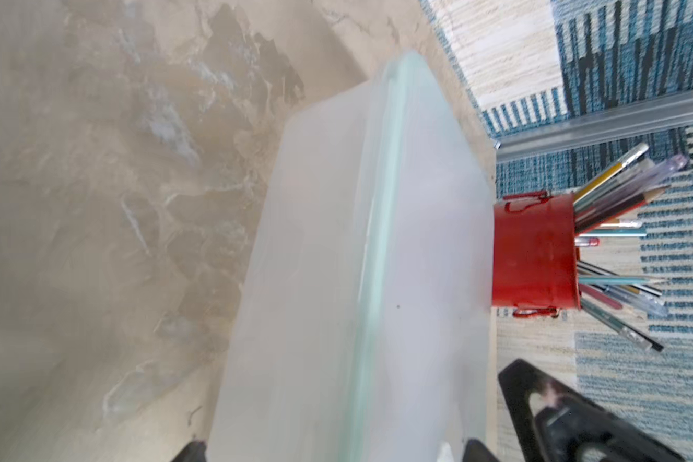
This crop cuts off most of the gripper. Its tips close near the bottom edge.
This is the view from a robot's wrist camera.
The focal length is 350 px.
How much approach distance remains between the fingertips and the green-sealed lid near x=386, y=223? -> 4.6 cm.
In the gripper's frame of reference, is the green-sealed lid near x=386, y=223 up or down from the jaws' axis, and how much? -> 4.5 cm up.
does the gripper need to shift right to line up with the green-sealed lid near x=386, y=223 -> Yes.
